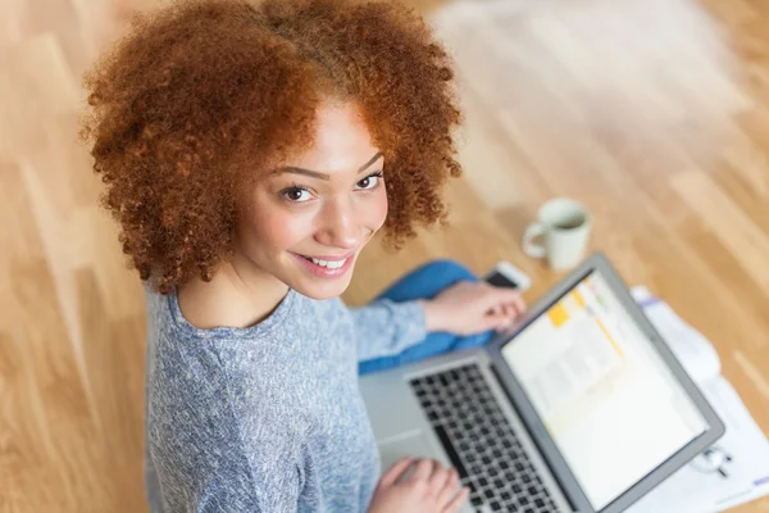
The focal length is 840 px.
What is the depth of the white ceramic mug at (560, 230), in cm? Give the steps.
Edge pixels: (584, 206), (549, 267)
Actual size ~ 12.2 cm
Apparent size = sqrt((584 - 549)**2 + (267 - 206)**2) = 70 px
Depth = focal length * actual size / apparent size = 840 * 12.2 / 70 = 146.4 cm
